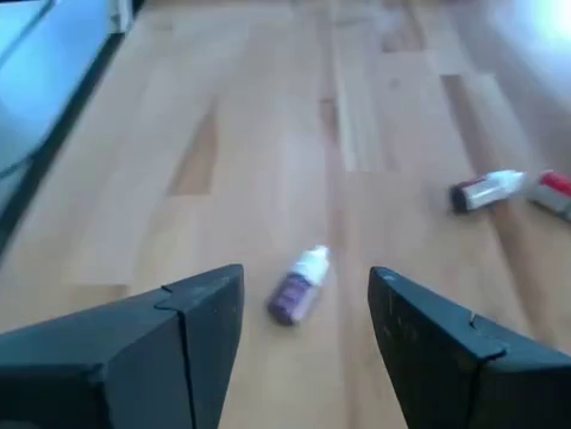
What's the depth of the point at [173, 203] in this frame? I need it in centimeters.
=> 26.8 cm.
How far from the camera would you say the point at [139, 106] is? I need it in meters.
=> The depth is 0.339 m.
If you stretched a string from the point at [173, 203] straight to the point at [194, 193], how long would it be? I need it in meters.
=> Roughly 0.016 m in a straight line.
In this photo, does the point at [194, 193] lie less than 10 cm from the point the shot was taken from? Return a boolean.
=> false
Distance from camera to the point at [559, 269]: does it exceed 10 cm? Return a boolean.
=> true
